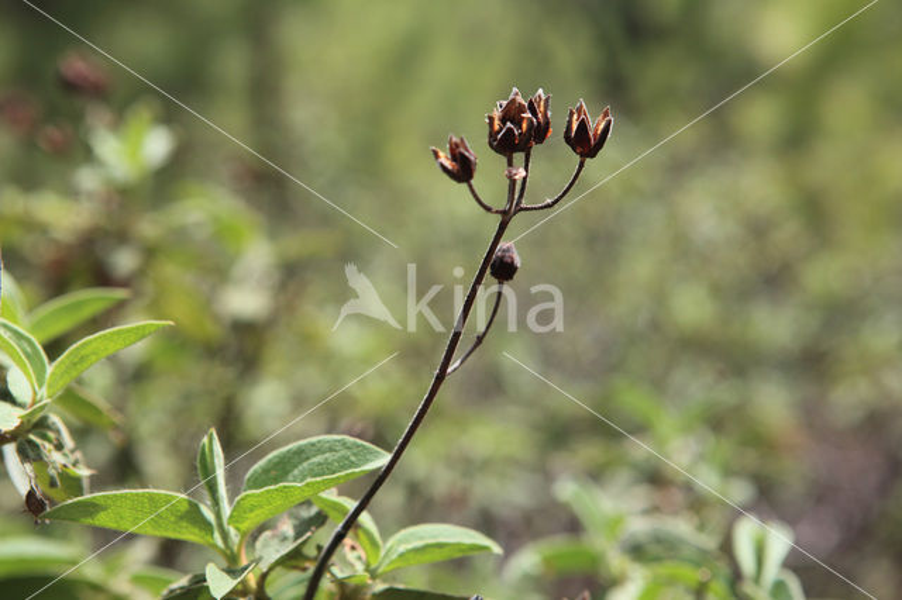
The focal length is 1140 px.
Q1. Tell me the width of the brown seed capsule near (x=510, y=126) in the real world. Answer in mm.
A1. approximately 8 millimeters

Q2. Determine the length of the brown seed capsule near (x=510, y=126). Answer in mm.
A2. approximately 11 millimeters

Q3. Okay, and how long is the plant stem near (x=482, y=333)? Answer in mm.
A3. approximately 16 millimeters

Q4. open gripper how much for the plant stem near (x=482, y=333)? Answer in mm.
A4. approximately 1 millimeter

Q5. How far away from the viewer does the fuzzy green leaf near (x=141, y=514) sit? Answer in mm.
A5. approximately 168 millimeters

